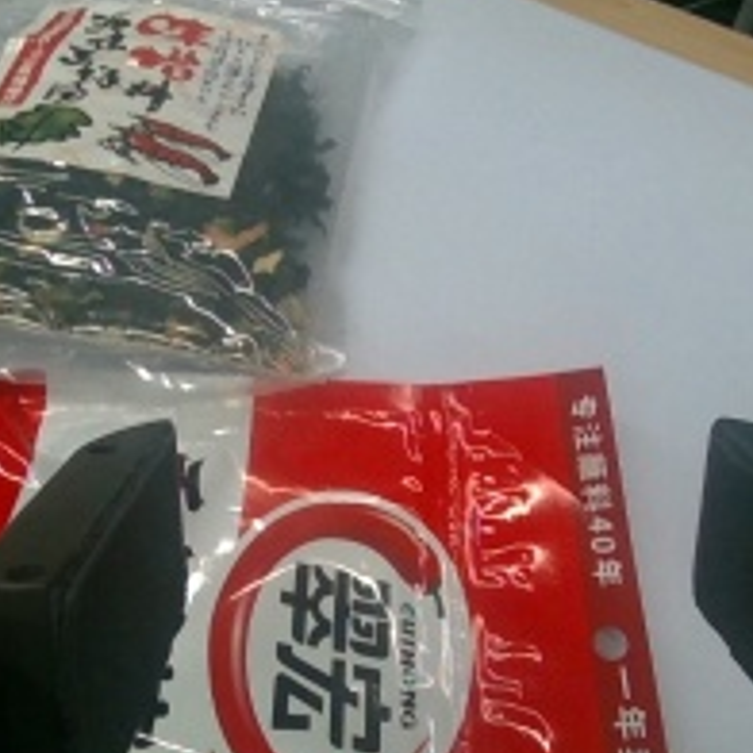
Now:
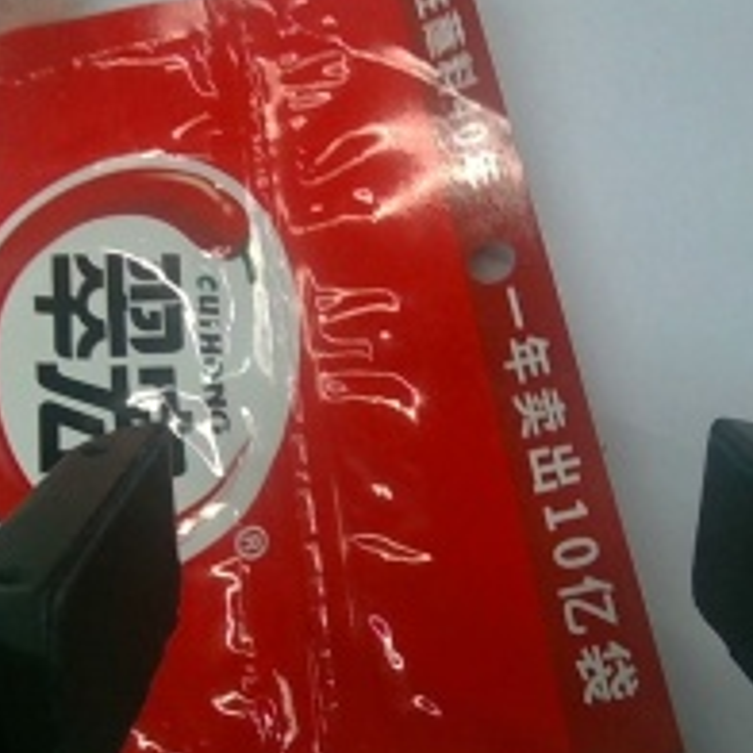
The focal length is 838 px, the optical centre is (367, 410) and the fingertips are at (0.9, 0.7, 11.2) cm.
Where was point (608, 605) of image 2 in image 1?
out of view
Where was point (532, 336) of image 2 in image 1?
[635, 706]
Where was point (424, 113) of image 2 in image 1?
[572, 519]
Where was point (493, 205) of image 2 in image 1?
[614, 601]
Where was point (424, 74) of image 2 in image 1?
[574, 491]
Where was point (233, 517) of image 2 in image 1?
out of view
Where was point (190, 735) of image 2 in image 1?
out of view
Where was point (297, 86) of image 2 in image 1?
[483, 474]
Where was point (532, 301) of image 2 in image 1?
[636, 680]
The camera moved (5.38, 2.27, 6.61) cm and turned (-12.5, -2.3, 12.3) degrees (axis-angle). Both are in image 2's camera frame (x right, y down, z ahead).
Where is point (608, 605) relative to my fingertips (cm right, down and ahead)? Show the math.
In image 1: out of view, so can't triangulate
Depth ≈ 12.2 cm
Right of the camera = (x − centre x) × depth / focal length = (608 − 367) × 12.2 / 838 = 3.5 cm
Down from the camera = (y − centre y) × depth / focal length = (605 − 410) × 12.2 / 838 = 2.8 cm
From the fingertips = (right, down, depth) − fingertips = (3.5, 2.8, 12.2) − (0.9, 0.7, 11.2) = (2.6, 2.1, 1.0) cm
Would closing now pinch that exact spot? no
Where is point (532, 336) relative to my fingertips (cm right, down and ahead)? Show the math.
In image 1: (635, 706)
Lens distortion: small
Corrected for the turn = (635, 706) rotated by (12.5, 2.3, -12.3) degrees = (696, 452)
Parallax in x = 696 − 532 = 164 px
Pixels from centre = 696 − 367 = 329 px
Depth = (focal length × move right − pixels from centre × move ahead) / parallax = (838 × 5.38 − 329 × 6.61) / 164 = (4508.44 − 2174.69) / 164 = 2333.75 / 164 = 14.2 cm
Right of the camera = (x − centre x) × depth / focal length = (532 − 367) × 14.2 / 838 = 2.8 cm
Down from the camera = (y − centre y) × depth / focal length = (336 − 410) × 14.2 / 838 = -1.3 cm
From the fingertips = (right, down, depth) − fingertips = (2.8, -1.3, 14.2) − (0.9, 0.7, 11.2) = (1.9, -2.0, 3.0) cm
Would closing now pinch that exact spot? no
